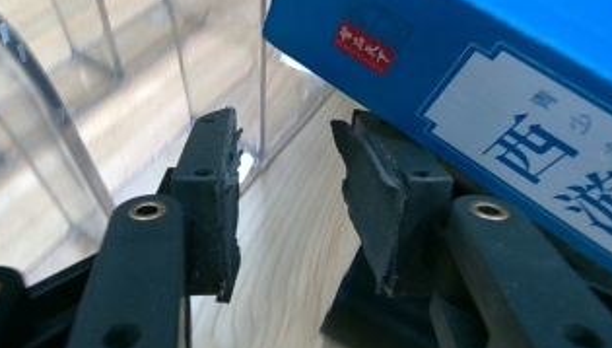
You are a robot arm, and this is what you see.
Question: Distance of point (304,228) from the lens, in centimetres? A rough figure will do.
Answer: About 19 centimetres

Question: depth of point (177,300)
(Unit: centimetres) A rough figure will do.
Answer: About 6 centimetres

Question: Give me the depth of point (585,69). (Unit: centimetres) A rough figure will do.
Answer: About 8 centimetres

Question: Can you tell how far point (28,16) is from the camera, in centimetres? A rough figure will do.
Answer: About 27 centimetres

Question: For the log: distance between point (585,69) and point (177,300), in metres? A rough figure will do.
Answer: About 0.08 metres

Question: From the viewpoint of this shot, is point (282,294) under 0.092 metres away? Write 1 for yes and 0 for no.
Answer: 0

